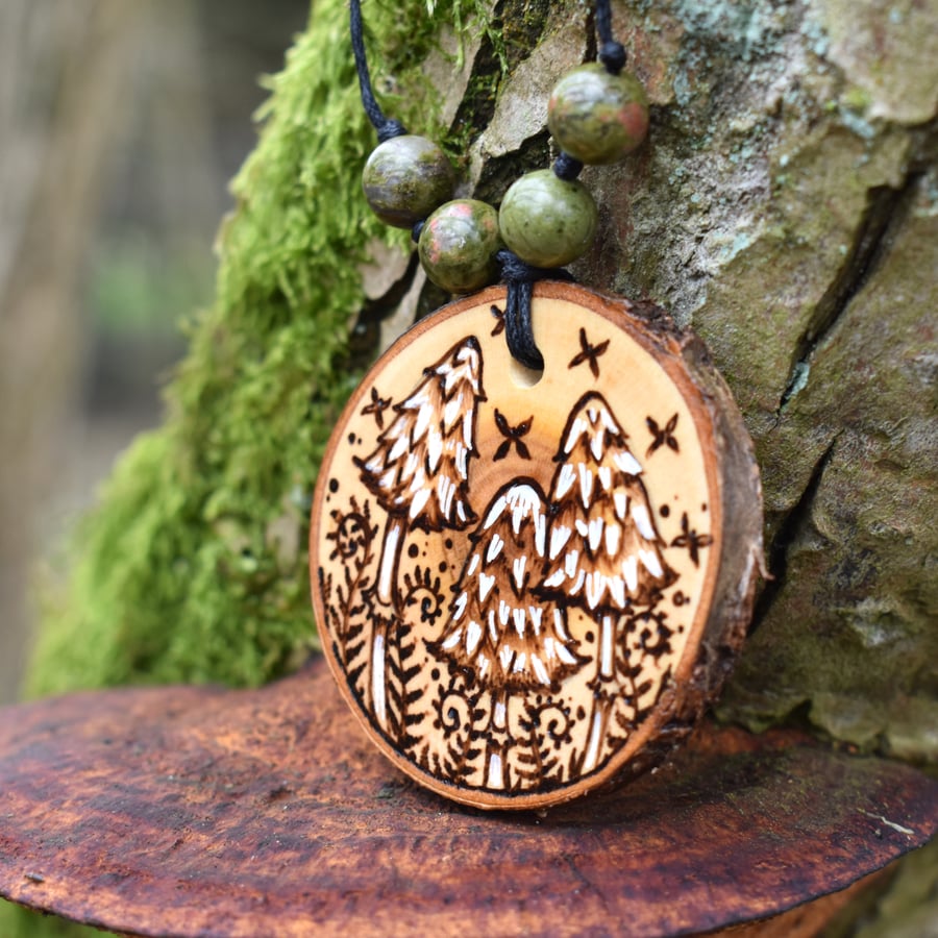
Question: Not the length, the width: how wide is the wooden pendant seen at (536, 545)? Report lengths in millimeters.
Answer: It's about 40 mm across.

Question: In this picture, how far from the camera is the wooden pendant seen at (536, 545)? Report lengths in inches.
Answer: 4.9 in.

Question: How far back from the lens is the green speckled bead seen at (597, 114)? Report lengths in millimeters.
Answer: Roughly 117 mm.

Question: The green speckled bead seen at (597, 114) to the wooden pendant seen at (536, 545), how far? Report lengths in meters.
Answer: I'd say 0.038 m.

